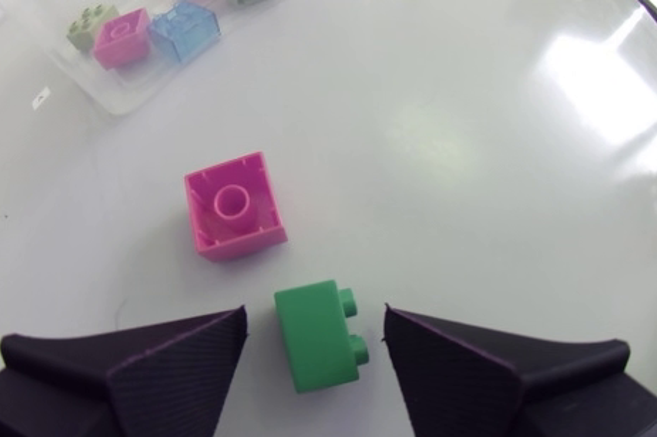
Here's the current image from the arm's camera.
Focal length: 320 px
Can I get the width of the green duplo brick seen at (x=321, y=332)? Tell me briefly.
About 0.8 inches across.
Checking: how far is the green duplo brick seen at (x=321, y=332) from my camera right now? Tell me briefly.
Its depth is about 3.6 inches.
How much distance separates the camera from the magenta brick seen at (x=236, y=206)? Tell me briefly.
4.7 inches.
